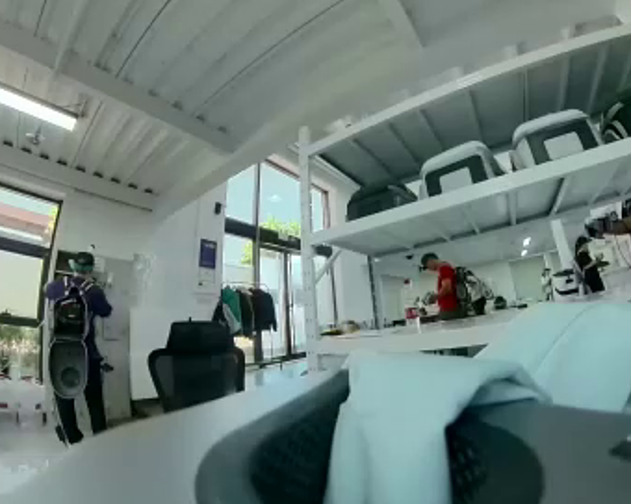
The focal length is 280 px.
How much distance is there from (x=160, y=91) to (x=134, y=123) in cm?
56.2

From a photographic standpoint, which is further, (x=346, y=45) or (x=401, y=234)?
(x=346, y=45)

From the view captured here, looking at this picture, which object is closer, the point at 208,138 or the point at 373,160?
the point at 373,160

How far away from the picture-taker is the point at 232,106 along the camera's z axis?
2.205m

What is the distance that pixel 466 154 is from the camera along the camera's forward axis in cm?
87.3

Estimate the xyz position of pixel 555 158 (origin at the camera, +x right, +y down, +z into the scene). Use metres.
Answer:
(0.758, -0.286, 0.658)

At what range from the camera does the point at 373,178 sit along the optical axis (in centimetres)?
152.1

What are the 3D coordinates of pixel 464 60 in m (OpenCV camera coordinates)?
(0.920, -1.210, 1.352)

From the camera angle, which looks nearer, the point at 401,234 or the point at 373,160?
the point at 401,234

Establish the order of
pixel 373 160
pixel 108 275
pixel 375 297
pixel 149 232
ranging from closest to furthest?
pixel 373 160, pixel 375 297, pixel 108 275, pixel 149 232

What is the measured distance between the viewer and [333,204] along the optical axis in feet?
24.403

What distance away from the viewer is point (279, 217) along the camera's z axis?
6170 millimetres

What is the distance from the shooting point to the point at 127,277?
3021 mm

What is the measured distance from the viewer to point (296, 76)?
1.920 metres

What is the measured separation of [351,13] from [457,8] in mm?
710

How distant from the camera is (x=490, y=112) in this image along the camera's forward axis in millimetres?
948

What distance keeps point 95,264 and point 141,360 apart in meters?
1.298

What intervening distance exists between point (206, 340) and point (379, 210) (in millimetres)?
1143

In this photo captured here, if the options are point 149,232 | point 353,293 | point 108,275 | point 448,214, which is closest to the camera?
point 448,214

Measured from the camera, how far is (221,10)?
1.329 meters

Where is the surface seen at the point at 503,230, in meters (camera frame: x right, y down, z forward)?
(0.900, -0.088, 1.152)

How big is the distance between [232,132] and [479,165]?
2378mm

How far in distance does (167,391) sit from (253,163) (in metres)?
2.076
